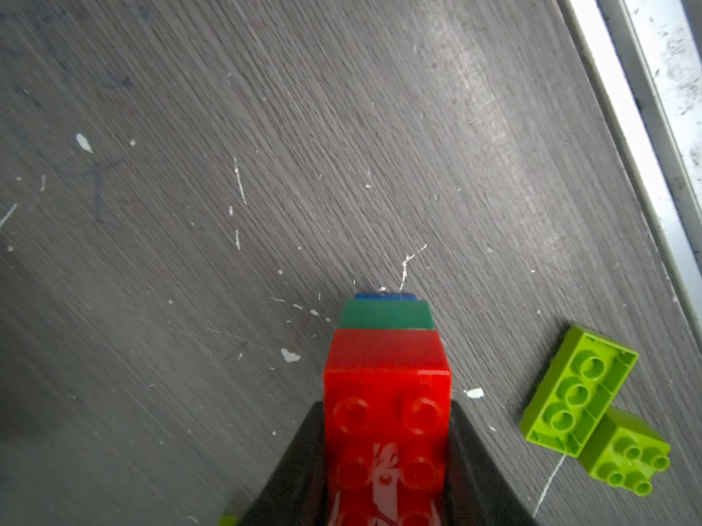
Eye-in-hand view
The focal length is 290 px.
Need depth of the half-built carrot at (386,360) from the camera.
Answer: 7.2cm.
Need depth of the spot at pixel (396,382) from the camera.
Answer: 6.9cm.
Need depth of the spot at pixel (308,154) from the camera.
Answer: 14.0cm.
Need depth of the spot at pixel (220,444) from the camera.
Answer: 18.8cm.
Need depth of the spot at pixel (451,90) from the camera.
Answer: 12.7cm.
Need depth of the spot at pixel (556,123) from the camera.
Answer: 12.5cm.
